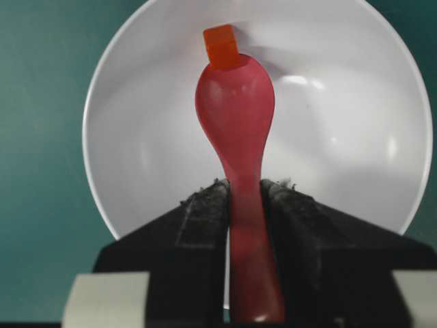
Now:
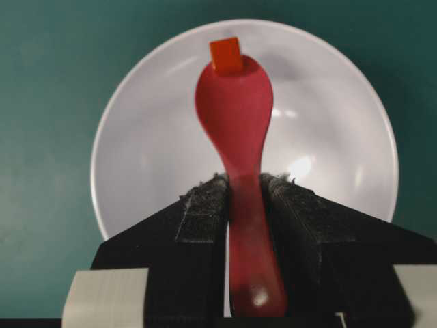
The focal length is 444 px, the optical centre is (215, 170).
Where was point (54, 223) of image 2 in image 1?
[37, 177]
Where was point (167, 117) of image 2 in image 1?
[167, 70]
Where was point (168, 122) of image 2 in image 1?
[168, 76]
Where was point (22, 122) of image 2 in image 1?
out of view
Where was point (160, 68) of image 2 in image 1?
[162, 16]
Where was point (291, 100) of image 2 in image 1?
[311, 56]
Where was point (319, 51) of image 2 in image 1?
[356, 9]
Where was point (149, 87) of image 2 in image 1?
[149, 38]
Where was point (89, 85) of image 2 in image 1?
[68, 17]
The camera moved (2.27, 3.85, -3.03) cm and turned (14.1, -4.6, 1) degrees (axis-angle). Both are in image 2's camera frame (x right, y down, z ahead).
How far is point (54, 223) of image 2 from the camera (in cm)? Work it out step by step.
Same point in image 1: (37, 177)
Lens distortion: small
With the camera's turn undone = (37, 177) rotated by (-14.1, 4.6, -1) degrees = (73, 290)
Shift in y = 290 − 223 = 67 px
Pixels from centre = 290 − 170 = 120 px
Depth = (focal length × move down − pixels from centre × move ahead) ÷ shift = (444 × 3.85 − 120 × (-3.03)) ÷ 67 = (1709.4 − (-363.6)) ÷ 67 = 2073 ÷ 67 = 30.9 cm
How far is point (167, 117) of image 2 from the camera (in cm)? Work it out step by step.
Same point in image 1: (167, 70)
Lens distortion: small
With the camera's turn undone = (167, 70) rotated by (-14.1, 4.6, -1) degrees = (203, 182)
Shift in y = 182 − 117 = 65 px
Pixels from centre = 182 − 170 = 12 px
Depth = (focal length × move down − pixels from centre × move ahead) ÷ shift = (444 × 3.85 − 12 × (-3.03)) ÷ 65 = (1709.4 − (-36.36)) ÷ 65 = 1745.76 ÷ 65 = 26.9 cm
